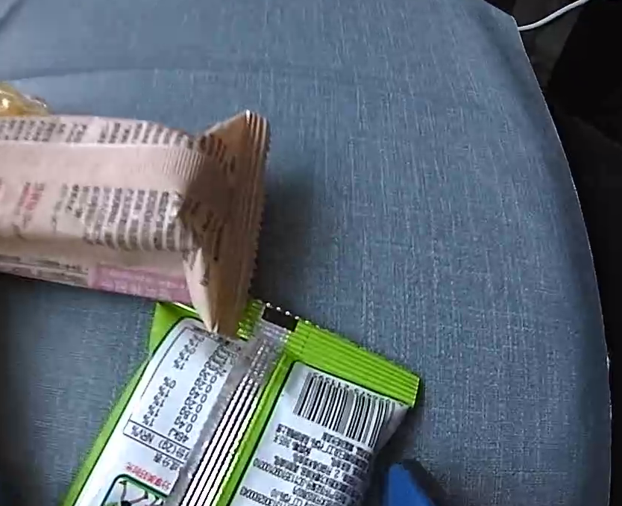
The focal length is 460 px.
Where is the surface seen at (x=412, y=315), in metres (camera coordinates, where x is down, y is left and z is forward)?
(0.018, -0.032, 0.142)

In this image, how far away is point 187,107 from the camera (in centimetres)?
17.3

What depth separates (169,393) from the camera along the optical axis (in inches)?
4.21

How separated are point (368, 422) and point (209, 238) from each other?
6.3 centimetres

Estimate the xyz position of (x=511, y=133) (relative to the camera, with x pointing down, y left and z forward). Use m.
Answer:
(-0.055, -0.091, 0.188)

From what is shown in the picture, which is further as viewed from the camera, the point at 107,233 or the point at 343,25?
the point at 343,25

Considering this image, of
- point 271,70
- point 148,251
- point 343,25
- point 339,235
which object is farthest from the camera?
point 343,25

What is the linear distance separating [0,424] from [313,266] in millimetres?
111

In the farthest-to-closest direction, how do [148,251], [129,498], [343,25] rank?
[343,25]
[148,251]
[129,498]

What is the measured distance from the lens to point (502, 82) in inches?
8.12

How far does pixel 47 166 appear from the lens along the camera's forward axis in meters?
0.110

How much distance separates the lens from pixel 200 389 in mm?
109

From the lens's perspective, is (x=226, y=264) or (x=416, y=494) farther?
(x=226, y=264)

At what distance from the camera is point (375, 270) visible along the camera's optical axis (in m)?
0.147

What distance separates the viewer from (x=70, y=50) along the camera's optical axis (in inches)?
7.49

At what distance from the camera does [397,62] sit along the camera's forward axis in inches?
7.89

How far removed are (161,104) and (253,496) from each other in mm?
149

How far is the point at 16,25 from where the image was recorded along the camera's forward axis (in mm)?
204

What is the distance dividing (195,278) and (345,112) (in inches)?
4.02

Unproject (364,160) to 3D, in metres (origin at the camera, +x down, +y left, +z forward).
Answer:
(-0.034, -0.021, 0.168)

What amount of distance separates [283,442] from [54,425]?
69 mm

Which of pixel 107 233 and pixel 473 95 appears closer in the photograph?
pixel 107 233

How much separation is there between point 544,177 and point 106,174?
0.169 meters
